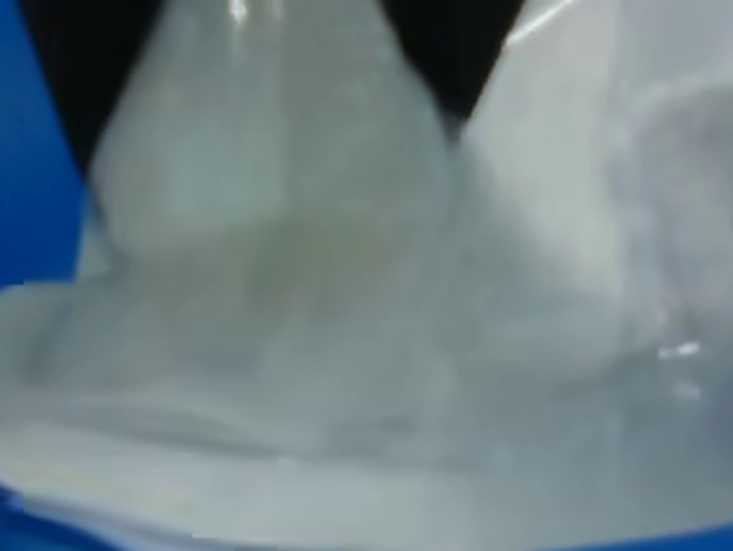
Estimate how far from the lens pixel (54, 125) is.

0.22 m

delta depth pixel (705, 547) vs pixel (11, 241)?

0.05 m

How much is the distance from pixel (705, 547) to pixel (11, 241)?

0.13 m

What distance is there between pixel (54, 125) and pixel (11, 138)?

0.01 m

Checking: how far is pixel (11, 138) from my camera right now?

0.21 m

